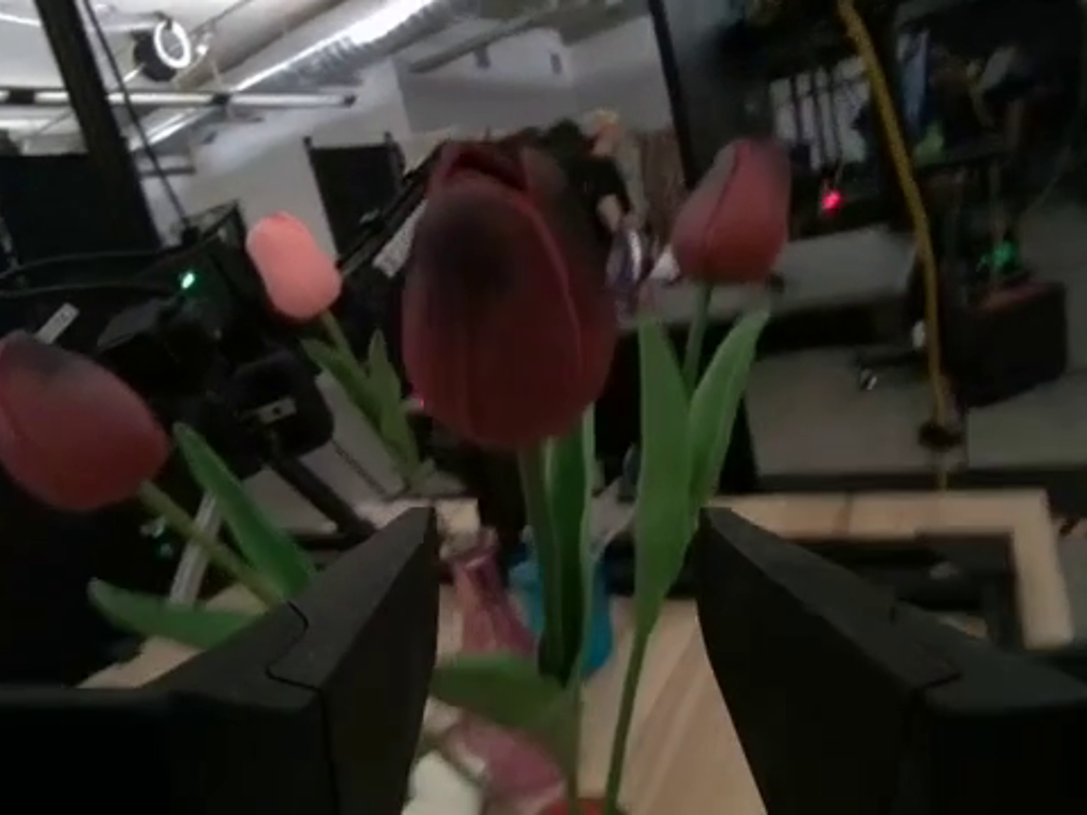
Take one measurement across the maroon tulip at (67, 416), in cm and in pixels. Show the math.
Real size ≈ 3.0 cm
Endpoints: (10, 474), (109, 375)
Apparent size = √((109 − 10)² + (474 − 375)²) = 140 px
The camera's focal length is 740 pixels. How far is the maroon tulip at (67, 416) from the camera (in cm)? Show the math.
Distance from the camera = focal length × real size / apparent size = 740 × 3.0 / 140 = 15.9 cm
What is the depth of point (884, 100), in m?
1.031
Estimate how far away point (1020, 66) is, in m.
3.183
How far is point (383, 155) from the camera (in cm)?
386.6
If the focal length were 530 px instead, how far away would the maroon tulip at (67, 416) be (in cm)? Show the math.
Distance from the camera = focal length × real size / apparent size = 530 × 3.0 / 140 = 11.4 cm
